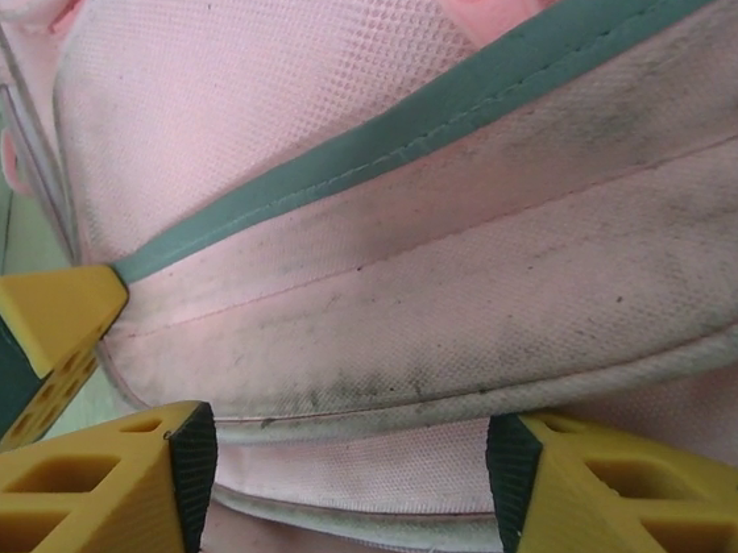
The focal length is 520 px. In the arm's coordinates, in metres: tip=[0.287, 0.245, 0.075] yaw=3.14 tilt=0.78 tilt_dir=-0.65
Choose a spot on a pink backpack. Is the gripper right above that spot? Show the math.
Pink backpack: at (413, 182)
Where the gripper would land: (384, 423)
Offset right in the image ~ 0.003 m
Offset up in the image ~ 0.047 m
Image right, in the arm's axes = (cos(yaw), sin(yaw)) = (cos(3.14), sin(3.14)) = (-1.000, 0.002)
Image up, in the arm's axes = (-sin(yaw), cos(yaw)) = (-0.002, -1.000)
Move = offset right * image right + offset up * image up = 0.003 * (-1.000, 0.002) + 0.047 * (-0.002, -1.000) = (-0.003, -0.047) m
New position = tip + move = (0.287, 0.245) + (-0.003, -0.047) = (0.284, 0.198) m
Length of the move = sqrt((-0.003)**2 + (-0.047)**2) = 0.047 m
Lined up (within 0.02 m)? 0.047 >= 0.02, so no
